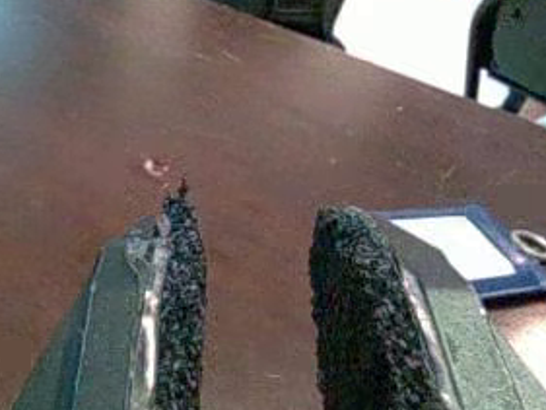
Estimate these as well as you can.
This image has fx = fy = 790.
**Which of these two is further from the camera: pixel x=30, y=261, pixel x=405, y=317?**
pixel x=30, y=261

**Which of these two is further from the camera: pixel x=98, y=37, pixel x=115, y=142?**
pixel x=98, y=37

**Which of these two is further from the camera: pixel x=331, y=224, pixel x=115, y=407?**
pixel x=331, y=224

**how about pixel x=49, y=234, is it farther than 80 centimeters from the camera**
no

**What is the Euclidean distance between pixel x=49, y=234 and pixel x=331, y=224 in cm? Digits only.**
26.7

